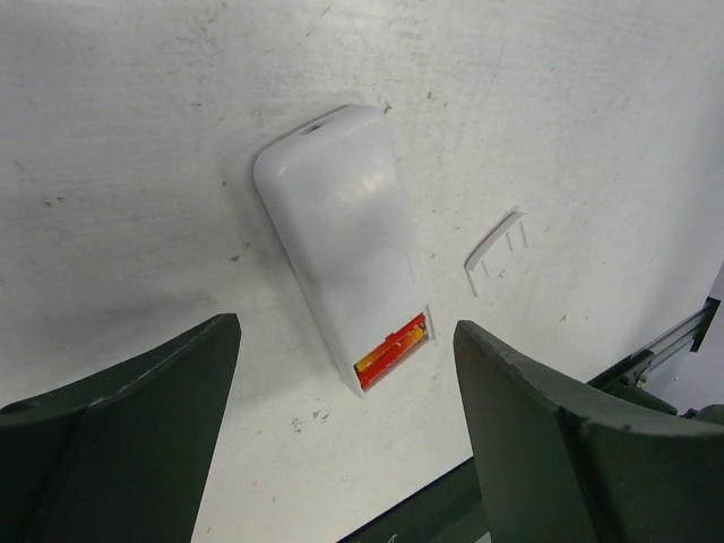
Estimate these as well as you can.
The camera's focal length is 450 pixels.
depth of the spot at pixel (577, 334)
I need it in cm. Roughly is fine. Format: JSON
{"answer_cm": 39}
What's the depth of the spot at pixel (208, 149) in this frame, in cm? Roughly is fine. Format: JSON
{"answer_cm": 14}
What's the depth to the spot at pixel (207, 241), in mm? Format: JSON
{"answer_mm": 156}
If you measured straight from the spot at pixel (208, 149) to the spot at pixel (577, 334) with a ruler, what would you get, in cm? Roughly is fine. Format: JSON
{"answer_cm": 36}
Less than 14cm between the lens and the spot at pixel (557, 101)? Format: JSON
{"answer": false}
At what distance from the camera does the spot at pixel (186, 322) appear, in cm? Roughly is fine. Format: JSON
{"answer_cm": 16}
